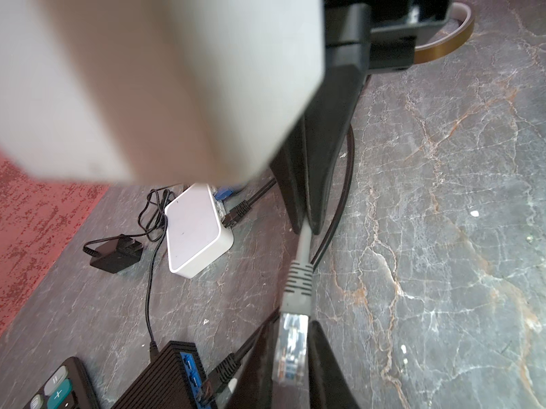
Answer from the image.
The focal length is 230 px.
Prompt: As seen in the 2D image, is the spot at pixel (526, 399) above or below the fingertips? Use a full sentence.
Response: In the 2D image, the spot at pixel (526, 399) is below the fingertips.

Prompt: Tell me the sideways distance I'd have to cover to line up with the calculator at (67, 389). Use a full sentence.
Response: Measured sideways from the fingers, the position of the calculator at (67, 389) is 22.2 centimetres left.

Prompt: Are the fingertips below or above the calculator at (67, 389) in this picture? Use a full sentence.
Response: The fingertips appear above the calculator at (67, 389) in the picture.

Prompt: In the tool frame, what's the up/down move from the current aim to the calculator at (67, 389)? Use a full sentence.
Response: In the gripper's frame, the calculator at (67, 389) sits relative to its pointing line, up or down, at 17.1 centimetres down.

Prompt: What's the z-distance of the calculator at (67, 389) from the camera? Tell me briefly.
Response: The calculator at (67, 389) sits 23.0 centimetres from the camera.

